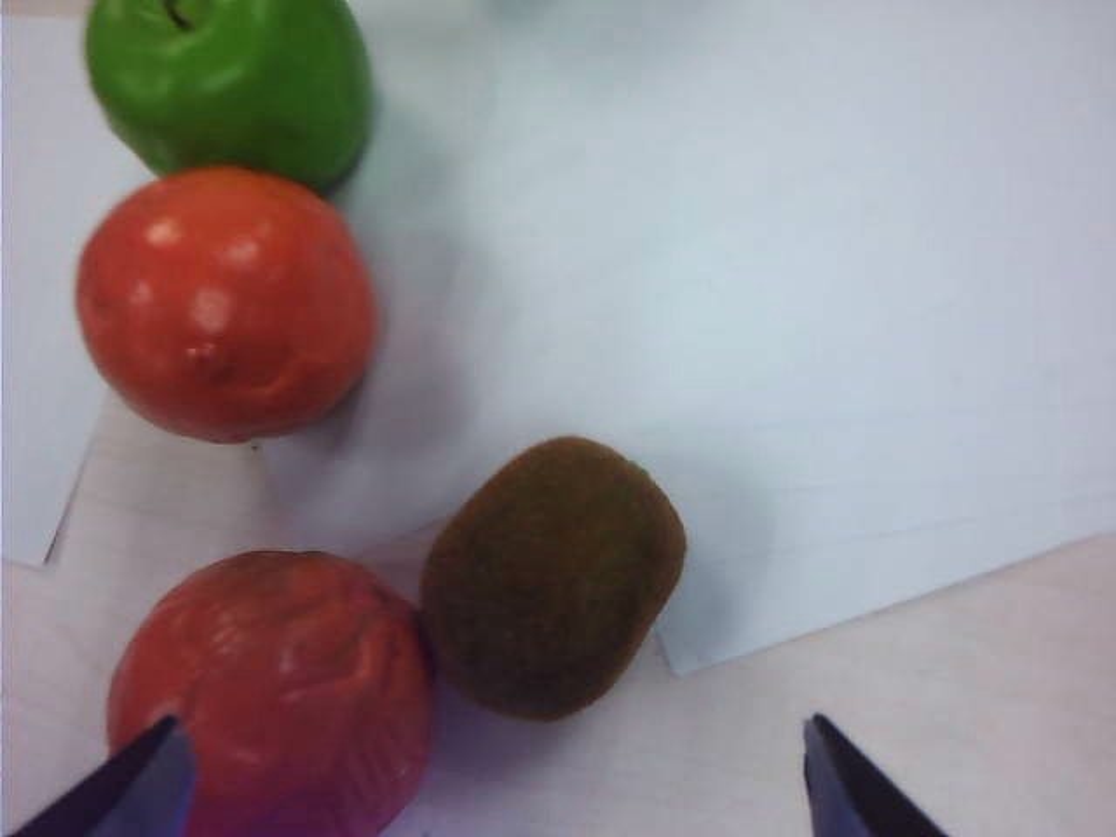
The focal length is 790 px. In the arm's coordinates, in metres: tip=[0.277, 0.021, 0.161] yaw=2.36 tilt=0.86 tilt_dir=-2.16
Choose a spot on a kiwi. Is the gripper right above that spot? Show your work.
Kiwi: at (553, 576)
Where the gripper would land: (641, 684)
Offset right in the picture ≈ -0.013 m
Offset up in the picture ≈ 0.025 m
Picture right, in the arm's axes = (cos(yaw), sin(yaw)) = (cos(2.36), sin(2.36)) = (-0.710, 0.704)
Picture up, in the arm's axes = (-sin(yaw), cos(yaw)) = (-0.704, -0.710)
Move = offset right * picture right + offset up * picture up = -0.013 * (-0.710, 0.704) + 0.025 * (-0.704, -0.710) = (-0.008, -0.027) m
New position = tip + move = (0.277, 0.021) + (-0.008, -0.027) = (0.269, -0.006) m
Distance to move = sqrt((-0.008)^2 + (-0.027)^2) = 0.028 m
Lined up (within 0.02 m)? 0.028 >= 0.02, so no
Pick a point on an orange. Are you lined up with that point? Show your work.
Orange: at (271, 687)
Where the gripper would land: (641, 684)
Offset right in the picture ≈ -0.070 m
Offset up in the picture ≈ 0.000 m
Picture right, in the arm's axes = (cos(yaw), sin(yaw)) = (cos(2.36), sin(2.36)) = (-0.710, 0.704)
Picture up, in the arm's axes = (-sin(yaw), cos(yaw)) = (-0.704, -0.710)
Move = offset right * picture right + offset up * picture up = -0.070 * (-0.710, 0.704) + 0.000 * (-0.704, -0.710) = (0.050, -0.049) m
New position = tip + move = (0.277, 0.021) + (0.050, -0.049) = (0.327, -0.028) m
Distance to move = sqrt(0.050^2 + (-0.049)^2) = 0.070 m
Lined up (within 0.02 m)? 0.070 >= 0.02, so no
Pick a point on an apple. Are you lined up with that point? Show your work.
Apple: at (236, 79)
Where the gripper would land: (641, 684)
Offset right in the picture ≈ -0.099 m
Offset up in the picture ≈ 0.155 m
Picture right, in the arm's axes = (cos(yaw), sin(yaw)) = (cos(2.36), sin(2.36)) = (-0.710, 0.704)
Picture up, in the arm's axes = (-sin(yaw), cos(yaw)) = (-0.704, -0.710)
Move = offset right * picture right + offset up * picture up = -0.099 * (-0.710, 0.704) + 0.155 * (-0.704, -0.710) = (-0.039, -0.180) m
New position = tip + move = (0.277, 0.021) + (-0.039, -0.180) = (0.238, -0.159) m
Distance to move = sqrt((-0.039)^2 + (-0.180)^2) = 0.184 m
Lined up (within 0.02 m)? 0.184 >= 0.02, so no
